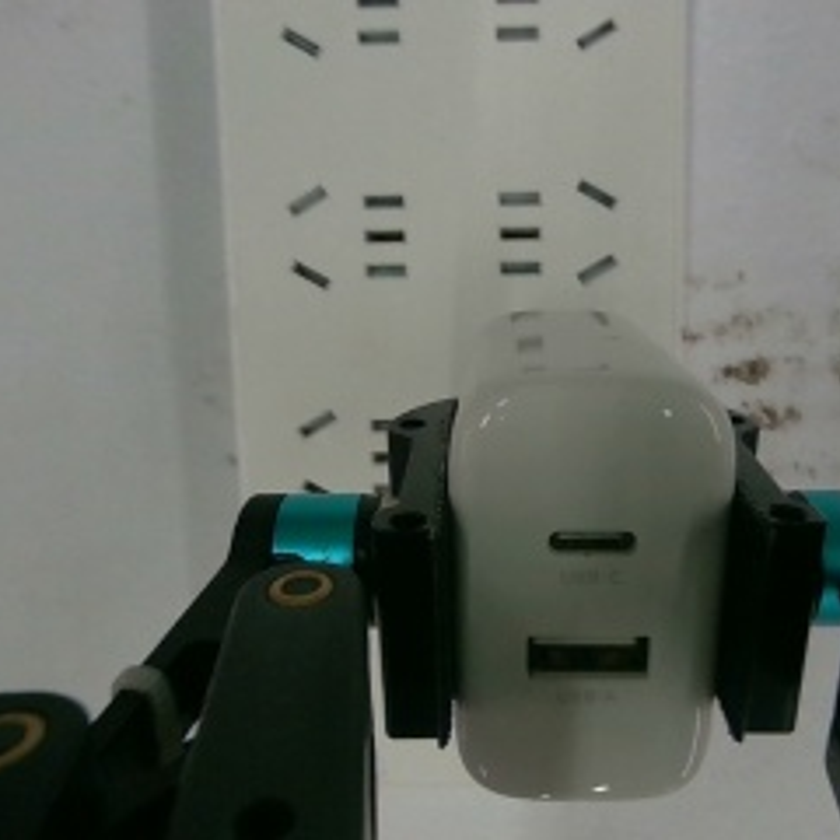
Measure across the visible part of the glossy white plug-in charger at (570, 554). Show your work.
Physical size ≈ 2.8 cm
Edge pixels: (460, 554), (722, 554)
Size in the image = 722 - 460 = 262 px
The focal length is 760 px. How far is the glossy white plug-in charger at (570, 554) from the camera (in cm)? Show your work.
Distance = focal length × physical size / size in the image = 760 × 2.8 / 262 = 8.1 cm
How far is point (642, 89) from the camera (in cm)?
13.7
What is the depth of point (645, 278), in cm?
14.1
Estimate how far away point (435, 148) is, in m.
0.139
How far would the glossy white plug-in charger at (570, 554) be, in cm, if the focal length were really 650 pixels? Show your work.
Distance = focal length × physical size / size in the image = 650 × 2.8 / 262 = 6.9 cm
